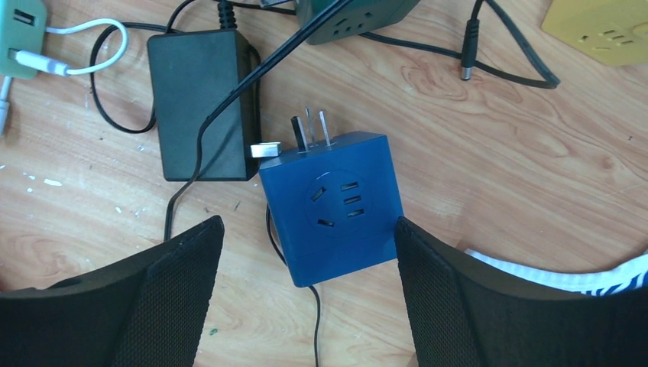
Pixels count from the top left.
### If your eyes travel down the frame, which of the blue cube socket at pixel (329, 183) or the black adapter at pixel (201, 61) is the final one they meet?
the blue cube socket

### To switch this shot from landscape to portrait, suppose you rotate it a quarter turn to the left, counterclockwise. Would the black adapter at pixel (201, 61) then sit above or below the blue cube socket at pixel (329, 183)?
below

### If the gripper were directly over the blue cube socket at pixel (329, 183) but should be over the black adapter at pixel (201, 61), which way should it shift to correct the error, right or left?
left

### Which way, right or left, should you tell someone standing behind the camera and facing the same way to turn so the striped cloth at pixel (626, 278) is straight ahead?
right

